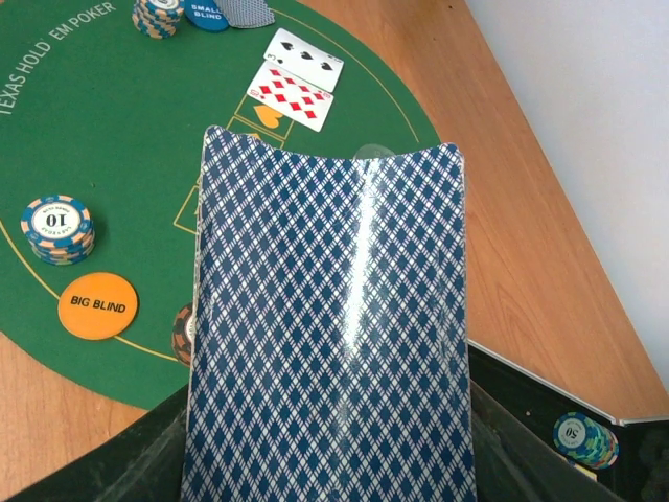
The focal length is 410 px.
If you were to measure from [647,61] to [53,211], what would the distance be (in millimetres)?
635

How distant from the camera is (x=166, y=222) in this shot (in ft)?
1.090

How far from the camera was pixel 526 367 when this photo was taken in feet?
1.380

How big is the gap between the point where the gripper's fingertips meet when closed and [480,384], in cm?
31.5

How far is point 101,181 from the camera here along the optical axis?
1.065ft

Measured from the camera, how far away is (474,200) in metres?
0.494

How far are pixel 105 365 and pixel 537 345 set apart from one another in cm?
41.0

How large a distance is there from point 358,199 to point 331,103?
16.06 inches

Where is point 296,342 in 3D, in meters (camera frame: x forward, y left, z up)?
(0.075, 0.007, -0.017)

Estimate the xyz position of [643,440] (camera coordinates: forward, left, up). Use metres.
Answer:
(0.373, -0.285, -0.176)

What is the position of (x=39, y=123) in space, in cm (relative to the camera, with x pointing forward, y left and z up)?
(32.3, 23.6, 10.0)

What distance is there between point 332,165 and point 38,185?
312 millimetres

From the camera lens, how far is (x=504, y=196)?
0.521 metres

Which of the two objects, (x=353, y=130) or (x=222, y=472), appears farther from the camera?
(x=353, y=130)

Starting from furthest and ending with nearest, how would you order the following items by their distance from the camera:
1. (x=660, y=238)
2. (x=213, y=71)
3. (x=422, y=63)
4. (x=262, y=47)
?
(x=422, y=63)
(x=660, y=238)
(x=262, y=47)
(x=213, y=71)

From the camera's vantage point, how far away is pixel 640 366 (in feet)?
1.608

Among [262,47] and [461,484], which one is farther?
[262,47]

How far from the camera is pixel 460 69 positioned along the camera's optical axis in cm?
60.2

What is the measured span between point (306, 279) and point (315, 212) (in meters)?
0.014

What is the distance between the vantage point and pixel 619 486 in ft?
1.172

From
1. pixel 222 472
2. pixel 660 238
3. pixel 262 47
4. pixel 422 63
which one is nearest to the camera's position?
pixel 222 472

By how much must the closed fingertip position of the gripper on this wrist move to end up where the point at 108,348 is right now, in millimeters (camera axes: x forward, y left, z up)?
(184, 157, -36)

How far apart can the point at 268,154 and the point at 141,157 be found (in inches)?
12.05

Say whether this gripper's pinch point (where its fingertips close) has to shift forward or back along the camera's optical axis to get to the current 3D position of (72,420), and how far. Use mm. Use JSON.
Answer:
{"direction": "forward", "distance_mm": 162}

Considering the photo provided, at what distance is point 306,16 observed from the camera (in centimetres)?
51.1

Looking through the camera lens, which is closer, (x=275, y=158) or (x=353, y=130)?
(x=275, y=158)

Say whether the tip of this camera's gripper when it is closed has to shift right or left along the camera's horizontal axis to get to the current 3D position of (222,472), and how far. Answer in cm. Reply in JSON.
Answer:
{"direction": "left", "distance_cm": 2.0}
